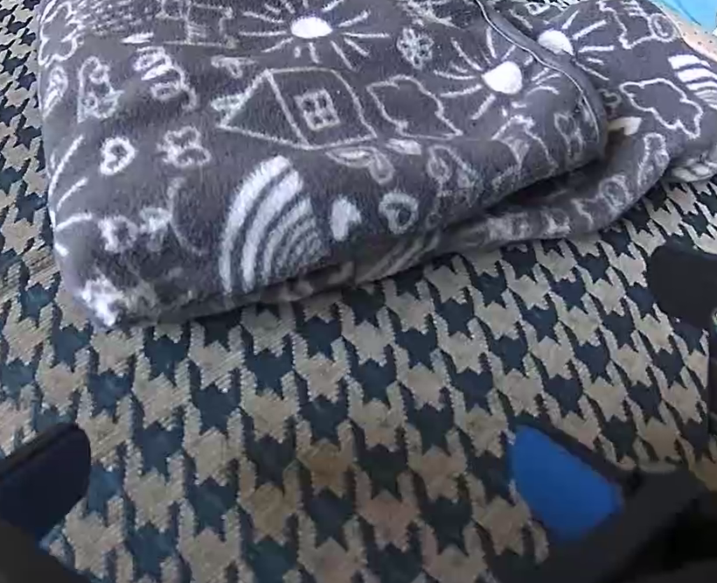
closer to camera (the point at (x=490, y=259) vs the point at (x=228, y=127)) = point at (x=228, y=127)
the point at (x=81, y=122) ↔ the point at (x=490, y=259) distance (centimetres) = 16
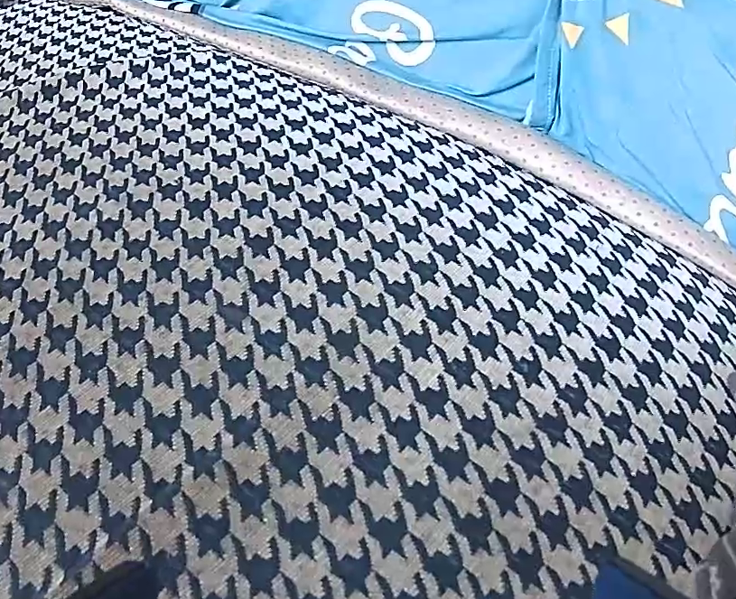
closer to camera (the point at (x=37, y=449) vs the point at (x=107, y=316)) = point at (x=37, y=449)
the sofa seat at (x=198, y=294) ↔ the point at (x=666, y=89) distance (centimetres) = 32
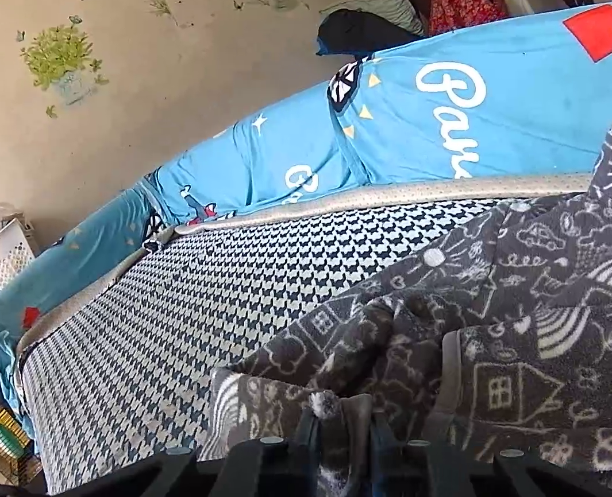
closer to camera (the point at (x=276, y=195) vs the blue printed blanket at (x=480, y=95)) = blue printed blanket at (x=480, y=95)
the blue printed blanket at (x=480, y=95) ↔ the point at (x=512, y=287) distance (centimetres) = 25
